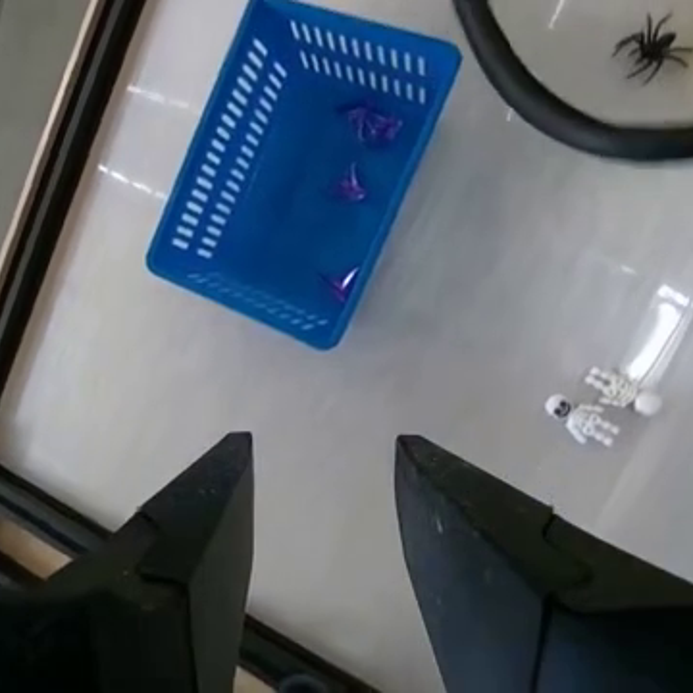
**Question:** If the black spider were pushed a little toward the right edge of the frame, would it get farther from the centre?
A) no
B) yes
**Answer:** B) yes

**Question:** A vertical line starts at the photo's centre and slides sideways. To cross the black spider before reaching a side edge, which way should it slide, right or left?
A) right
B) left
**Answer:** A) right

